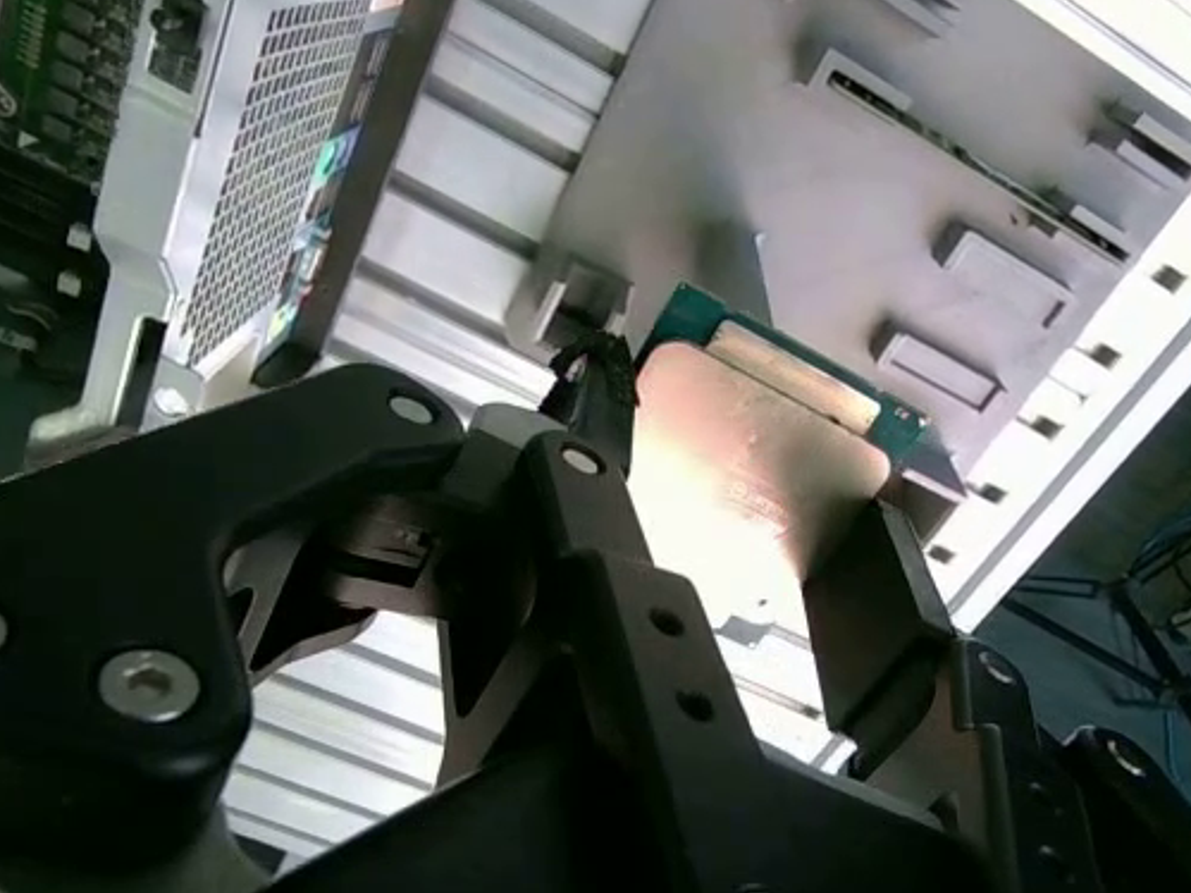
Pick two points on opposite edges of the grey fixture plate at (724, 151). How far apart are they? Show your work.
Real size ≈ 21.4 cm
Edges: (612, 98), (1085, 320)
Apparent size = √((1085 - 612)² + (320 - 98)²) = 523 px
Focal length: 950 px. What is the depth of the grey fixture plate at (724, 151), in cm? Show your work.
Depth = focal length × real size / apparent size = 950 × 21.4 / 523 = 38.9 cm
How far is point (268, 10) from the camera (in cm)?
21.7
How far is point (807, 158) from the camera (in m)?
0.366
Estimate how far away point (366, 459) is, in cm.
9.8
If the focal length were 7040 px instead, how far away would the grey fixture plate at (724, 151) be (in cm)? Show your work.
Depth = focal length × real size / apparent size = 7040 × 21.4 / 523 = 288.1 cm
